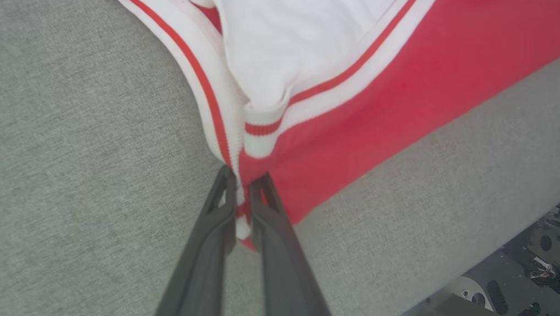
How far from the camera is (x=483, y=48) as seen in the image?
0.180m

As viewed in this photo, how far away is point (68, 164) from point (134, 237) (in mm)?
52

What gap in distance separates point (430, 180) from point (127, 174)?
0.184 m

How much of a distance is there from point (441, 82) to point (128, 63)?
7.43 inches

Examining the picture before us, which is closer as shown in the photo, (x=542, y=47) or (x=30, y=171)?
(x=30, y=171)

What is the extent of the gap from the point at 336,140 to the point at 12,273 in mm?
189

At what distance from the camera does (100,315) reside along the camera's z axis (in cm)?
13.4

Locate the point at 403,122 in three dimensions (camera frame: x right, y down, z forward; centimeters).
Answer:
(7.4, -2.2, 16.9)

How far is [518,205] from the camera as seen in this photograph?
0.203 metres

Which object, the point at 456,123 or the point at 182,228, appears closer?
the point at 182,228

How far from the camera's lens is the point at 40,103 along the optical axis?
0.424 ft

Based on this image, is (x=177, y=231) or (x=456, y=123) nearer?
(x=177, y=231)

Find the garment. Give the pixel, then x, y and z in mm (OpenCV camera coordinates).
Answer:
(398, 72), at (71, -52, 167)

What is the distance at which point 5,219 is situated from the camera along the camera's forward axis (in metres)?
0.123

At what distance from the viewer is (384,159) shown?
0.171 meters

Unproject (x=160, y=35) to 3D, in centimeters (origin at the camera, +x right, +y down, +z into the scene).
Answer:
(-6.5, -6.6, 13.8)

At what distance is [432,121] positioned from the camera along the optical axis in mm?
176

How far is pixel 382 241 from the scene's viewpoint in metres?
0.176
